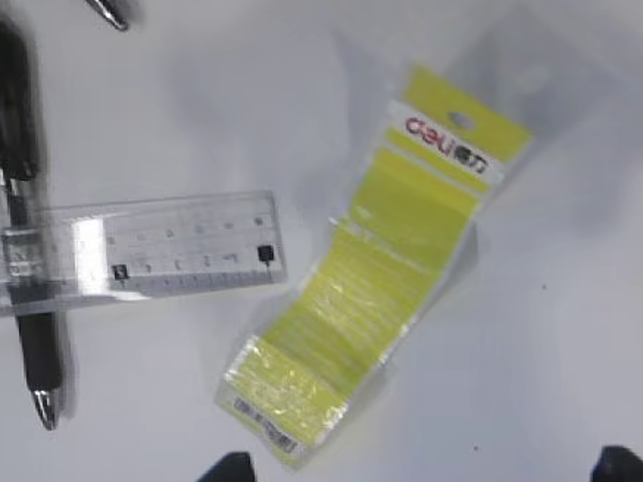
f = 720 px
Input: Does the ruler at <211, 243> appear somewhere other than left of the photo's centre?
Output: no
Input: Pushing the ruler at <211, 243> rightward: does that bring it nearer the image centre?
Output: yes
